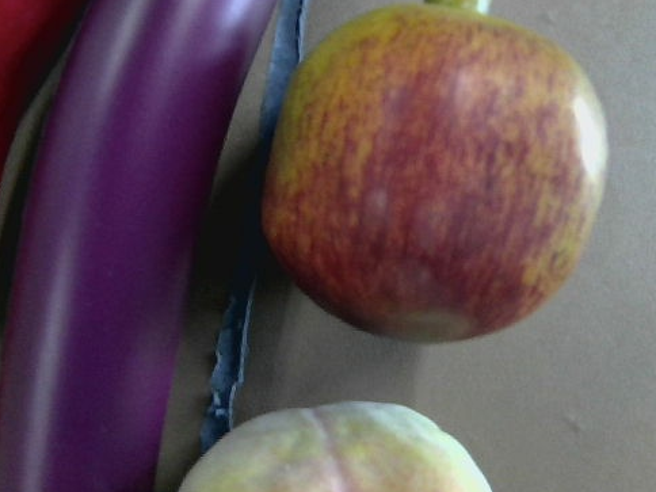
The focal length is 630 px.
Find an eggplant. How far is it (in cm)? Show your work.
Position in the image: (185, 2)
Opposite edges: (36, 157), (208, 201)
Apparent span = √((208 - 36)² + (201 - 157)²) = 178 px
Actual span ≈ 4.1 cm
Distance = focal length × actual span / apparent span = 630 × 4.1 / 178 = 14.5 cm
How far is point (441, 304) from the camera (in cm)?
12.1
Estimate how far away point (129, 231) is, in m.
0.140
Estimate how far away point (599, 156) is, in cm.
12.3
